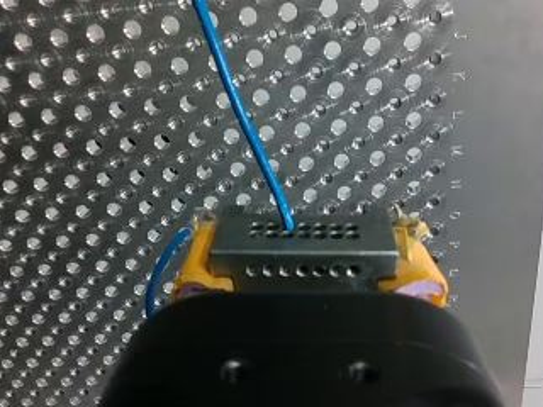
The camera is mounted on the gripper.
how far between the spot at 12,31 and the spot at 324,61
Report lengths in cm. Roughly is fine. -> 17 cm
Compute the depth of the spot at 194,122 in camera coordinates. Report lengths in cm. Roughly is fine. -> 31 cm
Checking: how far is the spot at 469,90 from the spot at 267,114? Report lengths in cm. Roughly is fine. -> 12 cm
